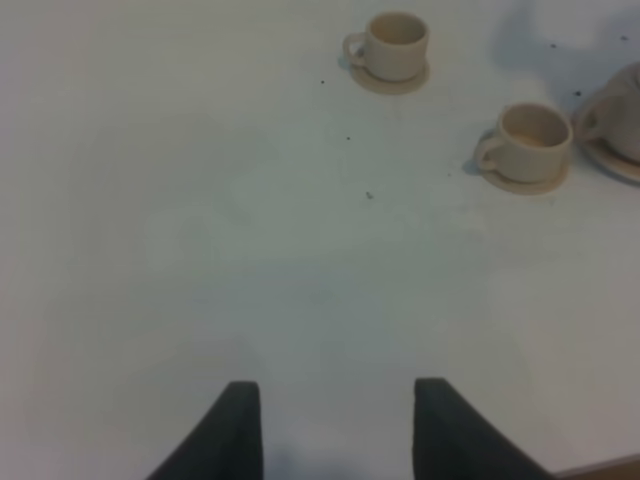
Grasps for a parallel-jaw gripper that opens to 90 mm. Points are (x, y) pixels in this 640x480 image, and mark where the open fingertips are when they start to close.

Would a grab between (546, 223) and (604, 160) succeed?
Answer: No

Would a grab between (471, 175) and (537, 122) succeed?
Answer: Yes

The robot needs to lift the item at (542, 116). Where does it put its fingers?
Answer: [[477, 140], [576, 166]]

